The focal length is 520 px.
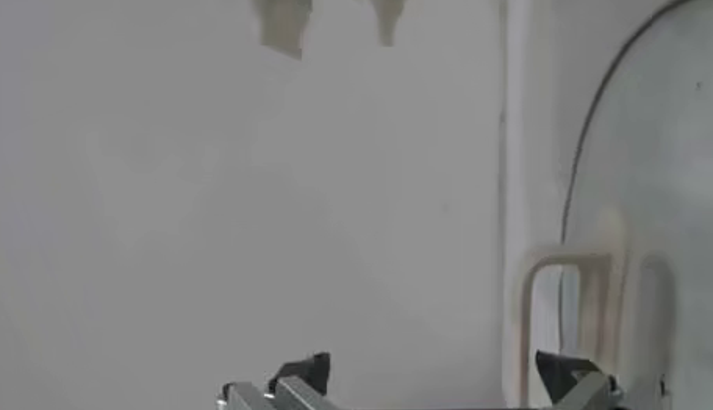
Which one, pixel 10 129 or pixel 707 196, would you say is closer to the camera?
pixel 707 196

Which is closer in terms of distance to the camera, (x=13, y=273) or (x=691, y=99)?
(x=691, y=99)

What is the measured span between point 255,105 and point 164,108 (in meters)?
0.109

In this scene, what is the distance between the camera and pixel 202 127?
25.34 inches

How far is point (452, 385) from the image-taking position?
0.646 m

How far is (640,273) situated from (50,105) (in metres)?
0.668

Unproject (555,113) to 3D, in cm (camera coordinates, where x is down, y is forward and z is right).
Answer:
(-7.2, 39.4, 15.6)

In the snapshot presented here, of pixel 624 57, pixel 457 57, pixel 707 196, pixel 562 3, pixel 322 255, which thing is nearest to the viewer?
pixel 707 196

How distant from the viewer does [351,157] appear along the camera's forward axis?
0.630 meters

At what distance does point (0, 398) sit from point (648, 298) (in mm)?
810

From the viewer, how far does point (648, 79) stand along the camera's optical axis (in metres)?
0.240

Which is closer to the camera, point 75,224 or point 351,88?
point 351,88

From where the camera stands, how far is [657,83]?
0.758 ft

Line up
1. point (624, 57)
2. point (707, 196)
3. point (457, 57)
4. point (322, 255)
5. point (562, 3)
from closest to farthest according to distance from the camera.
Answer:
point (707, 196)
point (624, 57)
point (562, 3)
point (457, 57)
point (322, 255)

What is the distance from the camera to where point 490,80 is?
60.1 cm

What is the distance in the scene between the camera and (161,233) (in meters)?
0.665

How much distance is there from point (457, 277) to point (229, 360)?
316mm

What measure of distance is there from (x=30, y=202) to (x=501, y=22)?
0.610 metres

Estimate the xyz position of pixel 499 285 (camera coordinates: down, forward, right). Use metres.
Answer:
(0.100, 0.623, 0.179)

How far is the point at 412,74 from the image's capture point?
61.1 cm

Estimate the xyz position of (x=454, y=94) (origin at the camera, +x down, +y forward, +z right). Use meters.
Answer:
(-0.129, 0.608, 0.116)

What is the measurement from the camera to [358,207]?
0.635 m

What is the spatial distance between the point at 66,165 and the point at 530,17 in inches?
22.10
